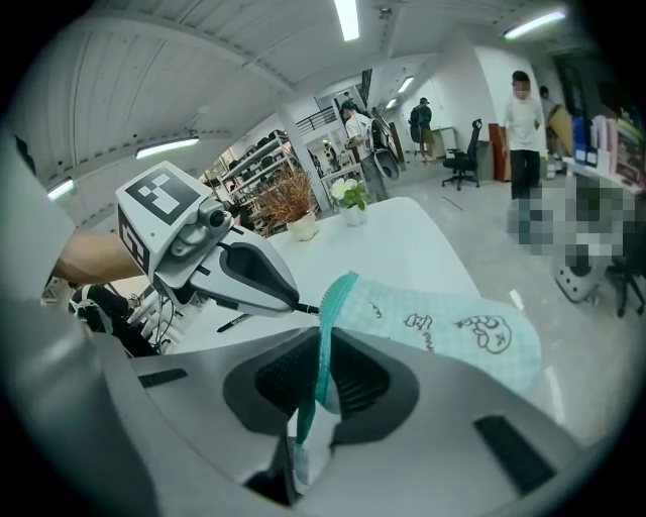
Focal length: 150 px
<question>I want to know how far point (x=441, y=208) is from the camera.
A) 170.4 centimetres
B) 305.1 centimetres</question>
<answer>A</answer>
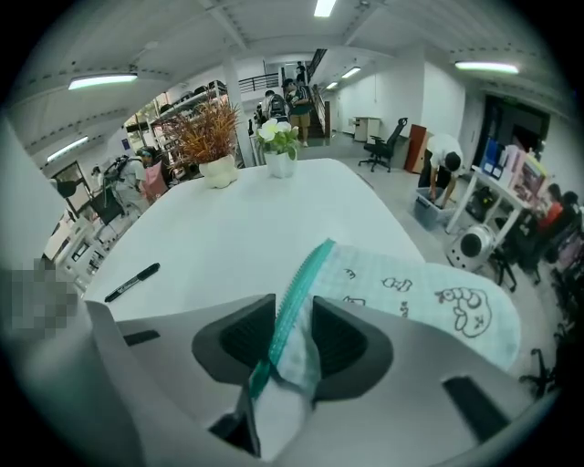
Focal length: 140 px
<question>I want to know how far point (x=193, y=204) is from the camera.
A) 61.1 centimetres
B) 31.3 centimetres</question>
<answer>B</answer>
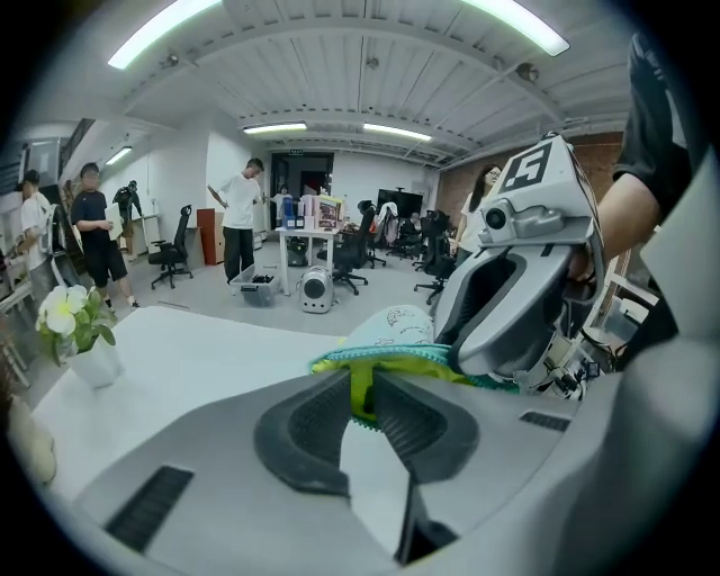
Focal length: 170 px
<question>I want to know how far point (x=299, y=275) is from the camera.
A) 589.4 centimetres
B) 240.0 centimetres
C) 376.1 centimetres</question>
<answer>B</answer>
